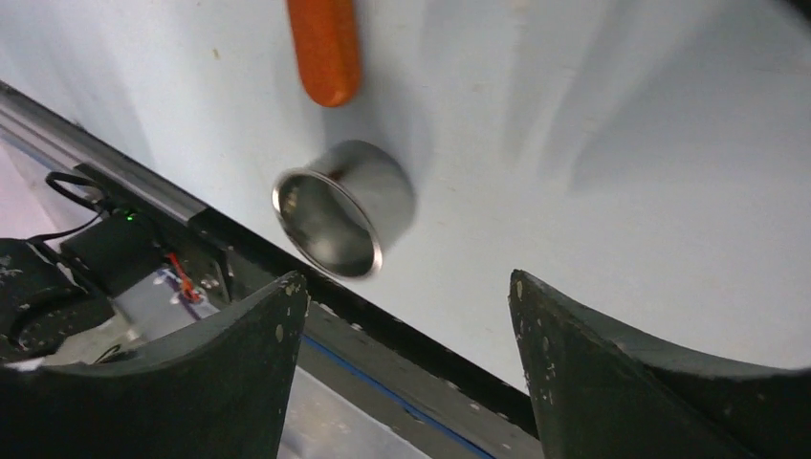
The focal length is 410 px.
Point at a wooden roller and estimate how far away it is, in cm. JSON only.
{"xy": [339, 62], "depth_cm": 15.5}
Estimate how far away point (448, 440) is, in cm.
31.3
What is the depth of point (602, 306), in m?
0.170
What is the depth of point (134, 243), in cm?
35.3
